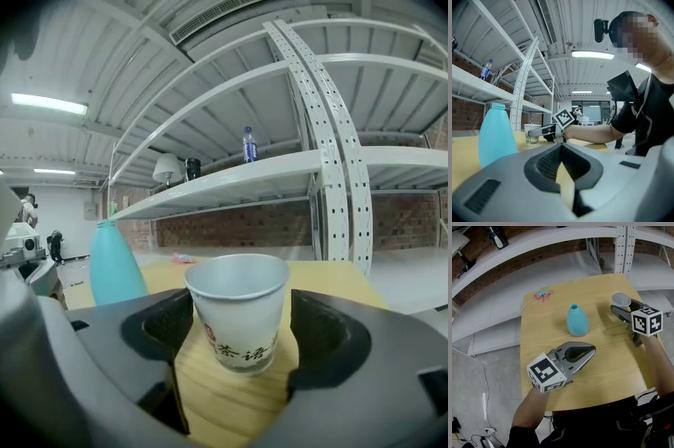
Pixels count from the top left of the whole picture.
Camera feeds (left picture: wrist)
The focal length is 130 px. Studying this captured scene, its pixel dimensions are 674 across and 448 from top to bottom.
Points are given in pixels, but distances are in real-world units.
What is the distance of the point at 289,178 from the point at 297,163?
113 millimetres

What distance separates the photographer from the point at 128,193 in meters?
2.488

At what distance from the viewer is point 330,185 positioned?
247 millimetres

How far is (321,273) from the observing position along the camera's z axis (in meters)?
0.221

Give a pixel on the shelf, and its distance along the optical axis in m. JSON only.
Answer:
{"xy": [225, 179], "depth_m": 0.404}

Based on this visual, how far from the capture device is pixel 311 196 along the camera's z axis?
0.706m

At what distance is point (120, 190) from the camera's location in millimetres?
2825

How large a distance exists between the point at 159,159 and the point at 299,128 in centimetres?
96.2

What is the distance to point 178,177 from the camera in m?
0.964

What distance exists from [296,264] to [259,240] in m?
0.725

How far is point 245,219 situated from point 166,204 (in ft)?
2.028

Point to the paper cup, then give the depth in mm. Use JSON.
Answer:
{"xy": [236, 309], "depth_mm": 58}

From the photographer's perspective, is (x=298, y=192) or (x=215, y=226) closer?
(x=298, y=192)

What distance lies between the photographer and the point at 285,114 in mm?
555

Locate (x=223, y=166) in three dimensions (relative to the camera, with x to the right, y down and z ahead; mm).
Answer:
(-12, -544, 1188)

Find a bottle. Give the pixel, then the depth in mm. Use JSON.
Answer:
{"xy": [249, 145], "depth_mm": 474}

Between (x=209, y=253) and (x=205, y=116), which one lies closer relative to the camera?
(x=205, y=116)

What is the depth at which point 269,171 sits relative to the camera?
1.060 feet

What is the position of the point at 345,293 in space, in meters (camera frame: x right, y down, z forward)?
(0.184, 0.108, 0.139)
